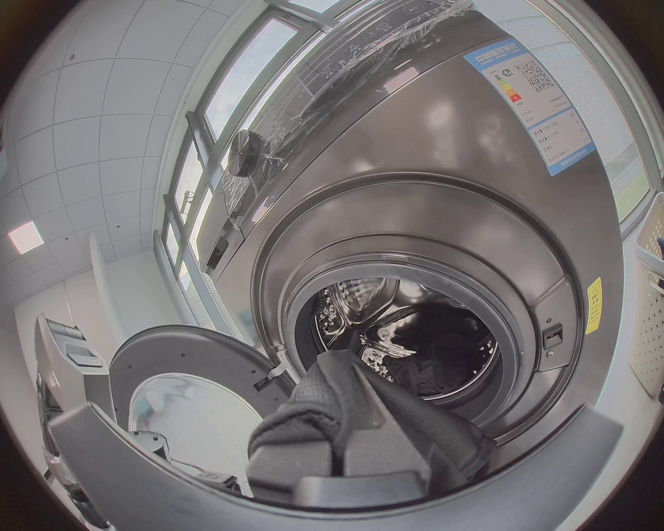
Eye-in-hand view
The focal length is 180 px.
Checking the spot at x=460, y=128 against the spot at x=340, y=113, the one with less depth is the spot at x=460, y=128.
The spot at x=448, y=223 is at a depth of 4.9 inches.
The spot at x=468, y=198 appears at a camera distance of 4.3 inches.
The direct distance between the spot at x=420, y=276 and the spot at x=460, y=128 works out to 4.7 inches.
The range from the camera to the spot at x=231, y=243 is 10.4 inches.
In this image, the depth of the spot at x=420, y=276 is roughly 5.6 inches.
